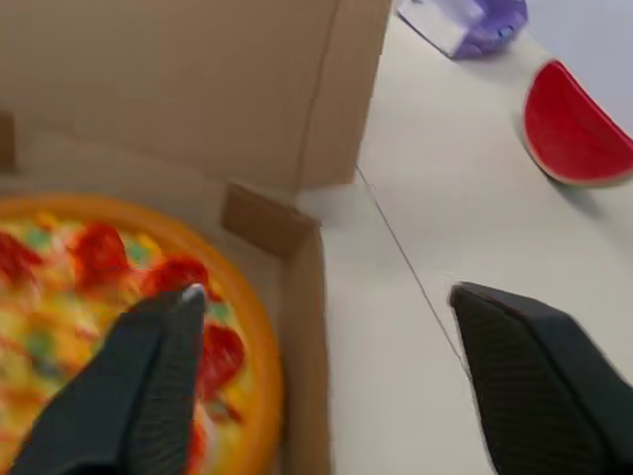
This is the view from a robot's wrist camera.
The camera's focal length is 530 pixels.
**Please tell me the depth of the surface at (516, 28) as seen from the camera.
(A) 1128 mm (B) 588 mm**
B

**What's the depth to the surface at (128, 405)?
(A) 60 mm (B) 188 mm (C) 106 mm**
A

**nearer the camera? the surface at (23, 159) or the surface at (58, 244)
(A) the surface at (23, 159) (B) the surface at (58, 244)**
B

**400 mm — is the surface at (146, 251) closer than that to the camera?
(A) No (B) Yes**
B

